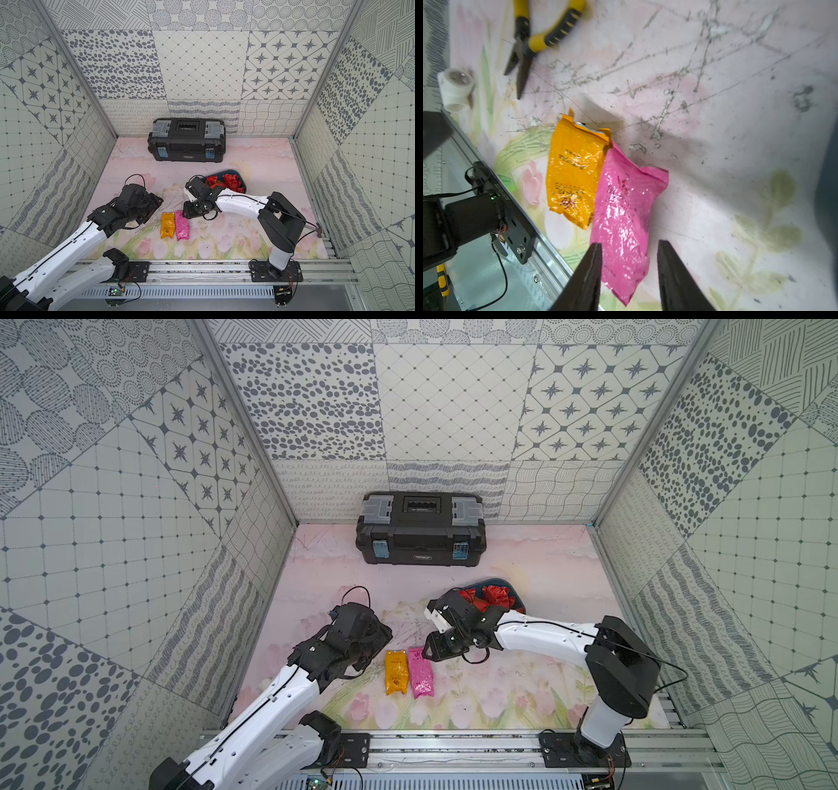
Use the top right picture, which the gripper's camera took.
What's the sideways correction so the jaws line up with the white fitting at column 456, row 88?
Should be 29.0 centimetres left.

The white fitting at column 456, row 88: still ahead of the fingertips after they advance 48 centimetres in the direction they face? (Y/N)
N

